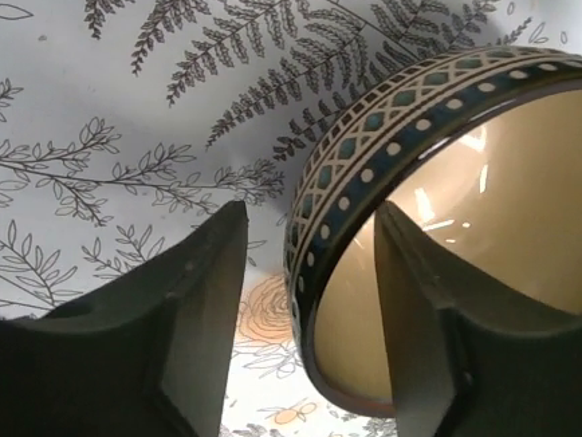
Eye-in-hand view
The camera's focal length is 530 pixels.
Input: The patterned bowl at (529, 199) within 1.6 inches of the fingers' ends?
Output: No
